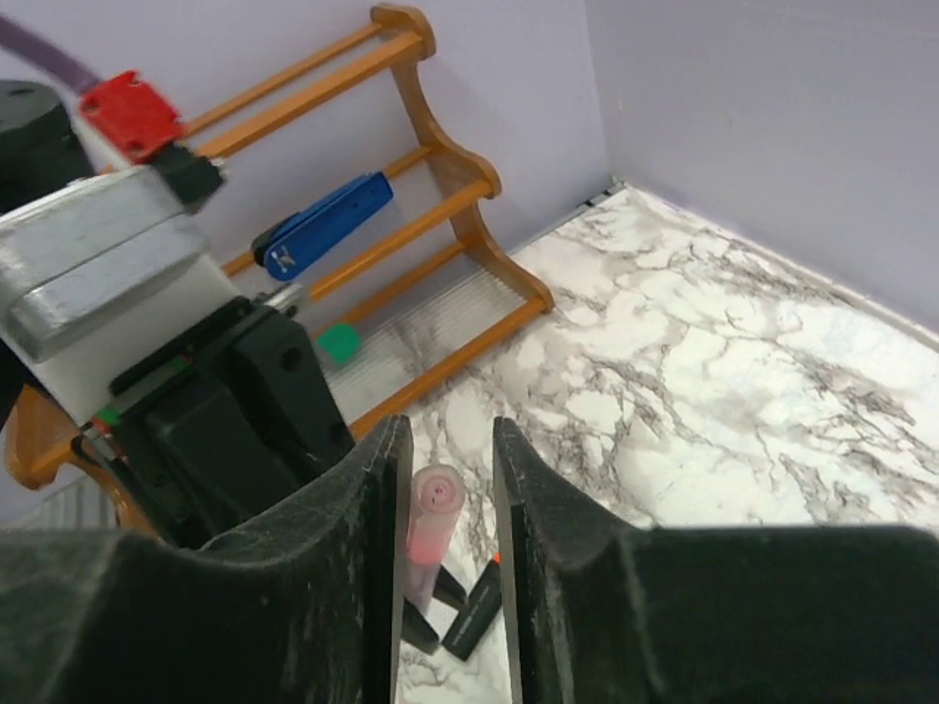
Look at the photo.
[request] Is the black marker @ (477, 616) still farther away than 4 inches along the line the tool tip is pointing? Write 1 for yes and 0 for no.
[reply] 0
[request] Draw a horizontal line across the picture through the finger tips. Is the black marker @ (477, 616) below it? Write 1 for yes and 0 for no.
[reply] 1
